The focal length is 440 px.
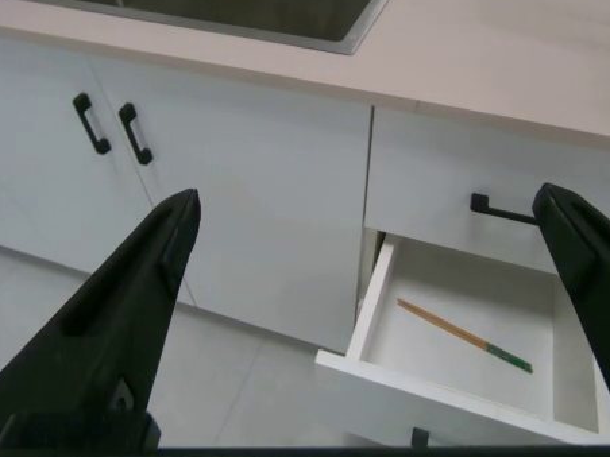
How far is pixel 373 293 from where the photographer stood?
2.063ft

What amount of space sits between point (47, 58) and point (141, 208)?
0.280 metres

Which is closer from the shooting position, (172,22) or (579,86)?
(579,86)

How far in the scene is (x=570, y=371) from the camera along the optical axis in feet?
2.024

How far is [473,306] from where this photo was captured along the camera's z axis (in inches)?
29.73

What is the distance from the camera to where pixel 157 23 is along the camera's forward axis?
602 millimetres

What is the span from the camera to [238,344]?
3.595ft

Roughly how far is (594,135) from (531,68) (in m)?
0.134

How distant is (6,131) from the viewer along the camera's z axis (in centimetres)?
80.9

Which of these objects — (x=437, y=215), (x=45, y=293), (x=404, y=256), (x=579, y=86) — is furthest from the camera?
(x=45, y=293)

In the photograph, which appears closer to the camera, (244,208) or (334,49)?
(334,49)

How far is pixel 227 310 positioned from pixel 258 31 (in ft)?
2.060

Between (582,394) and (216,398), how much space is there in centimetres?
75.3

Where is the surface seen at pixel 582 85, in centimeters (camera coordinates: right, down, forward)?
(31.3, -16.2, 47.4)

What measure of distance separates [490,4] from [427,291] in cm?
47.5

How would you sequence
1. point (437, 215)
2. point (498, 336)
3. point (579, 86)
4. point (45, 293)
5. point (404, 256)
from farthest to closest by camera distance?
point (45, 293), point (404, 256), point (498, 336), point (437, 215), point (579, 86)

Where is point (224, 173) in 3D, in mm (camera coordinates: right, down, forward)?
(-120, -83, 679)

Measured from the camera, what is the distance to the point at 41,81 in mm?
680

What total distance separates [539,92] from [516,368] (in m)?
0.442

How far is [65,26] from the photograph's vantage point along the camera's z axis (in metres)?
0.604

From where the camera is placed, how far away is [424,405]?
1.665ft

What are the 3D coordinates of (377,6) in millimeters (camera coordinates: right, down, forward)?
(104, -320, 627)

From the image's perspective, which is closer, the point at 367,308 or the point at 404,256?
the point at 367,308
